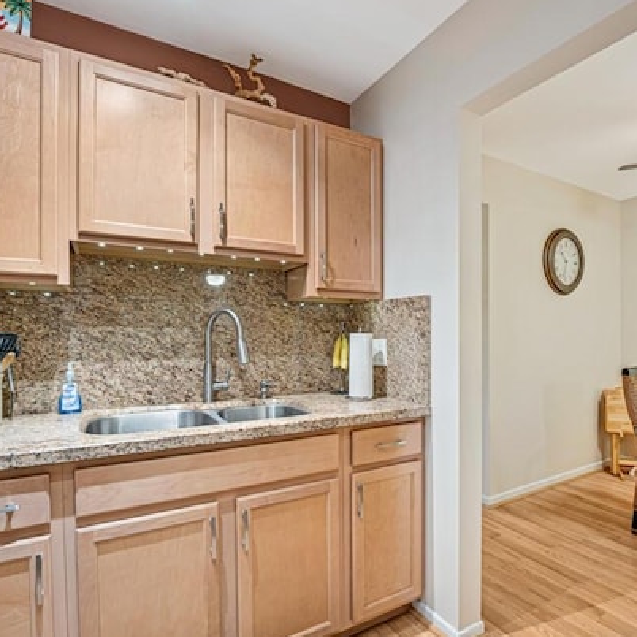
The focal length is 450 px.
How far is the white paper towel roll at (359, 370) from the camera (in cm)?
216.2
